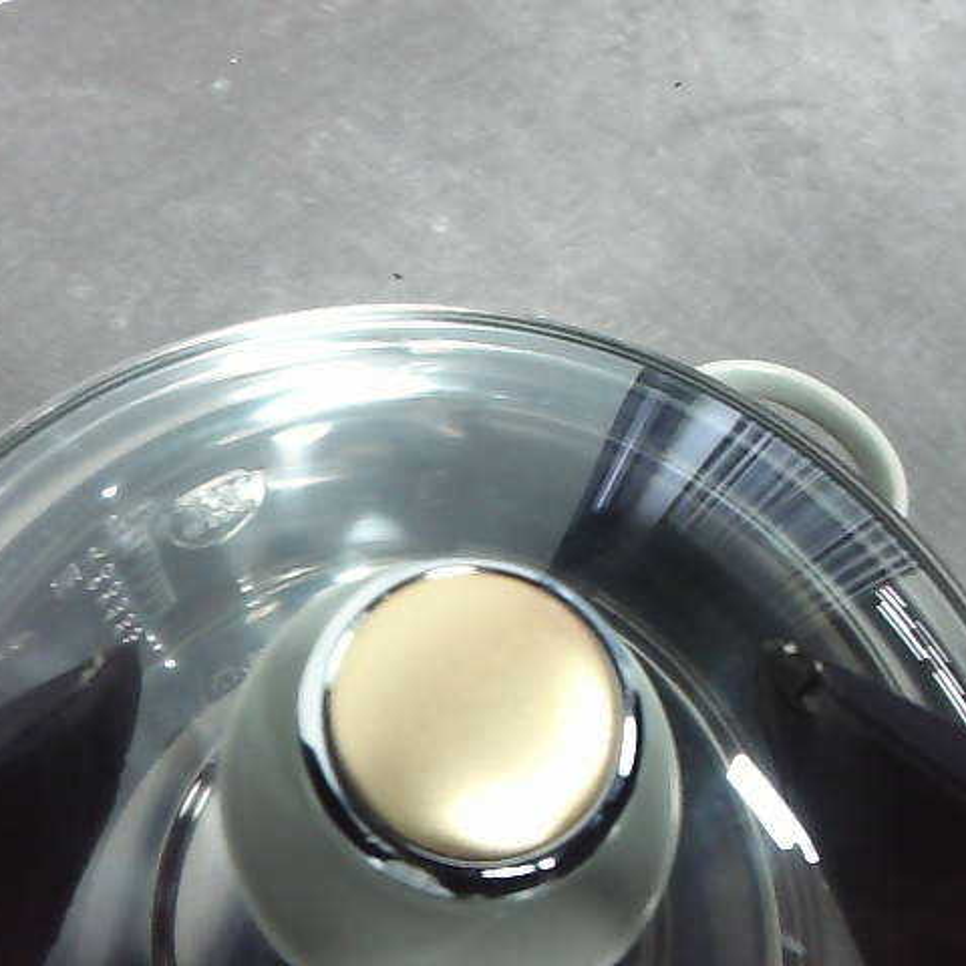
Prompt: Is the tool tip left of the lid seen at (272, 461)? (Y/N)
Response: N

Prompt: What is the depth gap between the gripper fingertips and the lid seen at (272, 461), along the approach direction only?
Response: 96 millimetres

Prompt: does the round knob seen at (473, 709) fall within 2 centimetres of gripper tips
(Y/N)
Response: Y

